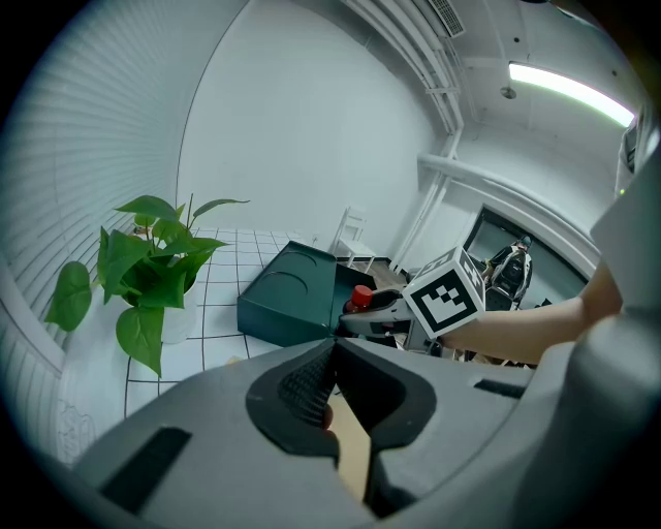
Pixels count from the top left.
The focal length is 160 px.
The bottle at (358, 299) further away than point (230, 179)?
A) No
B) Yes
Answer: A)
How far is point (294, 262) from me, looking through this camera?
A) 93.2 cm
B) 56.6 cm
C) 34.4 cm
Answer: C)
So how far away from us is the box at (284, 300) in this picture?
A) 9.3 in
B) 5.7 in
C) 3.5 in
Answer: A)
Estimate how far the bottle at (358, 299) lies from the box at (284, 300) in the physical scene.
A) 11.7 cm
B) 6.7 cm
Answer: A)
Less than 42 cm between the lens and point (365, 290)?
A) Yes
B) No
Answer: A)
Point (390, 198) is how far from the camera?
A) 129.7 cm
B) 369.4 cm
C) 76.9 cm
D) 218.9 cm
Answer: D)
